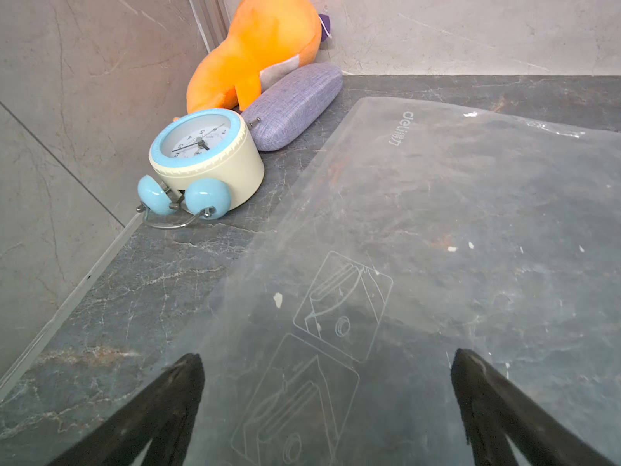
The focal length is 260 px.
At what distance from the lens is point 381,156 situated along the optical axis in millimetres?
253

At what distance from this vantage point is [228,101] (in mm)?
306

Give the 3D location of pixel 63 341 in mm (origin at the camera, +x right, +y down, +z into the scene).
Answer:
(-166, 68, 190)

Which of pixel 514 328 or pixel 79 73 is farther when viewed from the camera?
pixel 79 73

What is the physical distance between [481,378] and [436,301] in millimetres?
91

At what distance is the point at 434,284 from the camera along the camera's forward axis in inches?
6.72

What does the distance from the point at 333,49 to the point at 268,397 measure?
408 millimetres

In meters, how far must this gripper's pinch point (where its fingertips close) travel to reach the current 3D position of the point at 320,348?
0.064

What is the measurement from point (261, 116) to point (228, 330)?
7.49 inches

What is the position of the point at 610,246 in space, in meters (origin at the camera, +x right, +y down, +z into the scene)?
(0.208, 0.009, 0.166)

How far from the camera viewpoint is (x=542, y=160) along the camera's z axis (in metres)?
0.220

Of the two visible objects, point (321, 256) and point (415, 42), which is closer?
point (321, 256)

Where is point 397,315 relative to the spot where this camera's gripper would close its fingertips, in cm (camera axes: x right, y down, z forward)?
(4.9, 0.1, 6.6)

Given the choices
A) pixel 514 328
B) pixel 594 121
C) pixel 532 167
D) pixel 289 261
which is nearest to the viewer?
pixel 514 328

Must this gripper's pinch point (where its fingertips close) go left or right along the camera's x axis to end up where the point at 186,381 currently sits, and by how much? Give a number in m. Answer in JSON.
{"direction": "left", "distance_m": 0.048}

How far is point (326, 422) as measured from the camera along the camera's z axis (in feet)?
0.450

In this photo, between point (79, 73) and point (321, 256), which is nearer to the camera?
point (321, 256)

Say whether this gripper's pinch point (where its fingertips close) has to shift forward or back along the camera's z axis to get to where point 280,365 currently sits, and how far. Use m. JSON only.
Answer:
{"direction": "forward", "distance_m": 0.060}

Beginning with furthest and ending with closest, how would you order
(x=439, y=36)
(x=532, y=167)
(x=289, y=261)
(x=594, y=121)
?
(x=439, y=36) > (x=594, y=121) > (x=532, y=167) > (x=289, y=261)

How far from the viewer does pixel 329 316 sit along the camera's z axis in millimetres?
169

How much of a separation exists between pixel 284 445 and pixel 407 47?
0.431 meters

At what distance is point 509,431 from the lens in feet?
0.218

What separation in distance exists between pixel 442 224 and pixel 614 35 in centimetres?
36.3

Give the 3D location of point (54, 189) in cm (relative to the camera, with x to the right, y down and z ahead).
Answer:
(-23.0, -3.7, 25.0)

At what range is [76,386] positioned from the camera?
17.0 centimetres

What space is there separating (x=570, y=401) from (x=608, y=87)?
35.5 centimetres

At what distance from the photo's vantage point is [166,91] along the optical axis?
0.346 meters
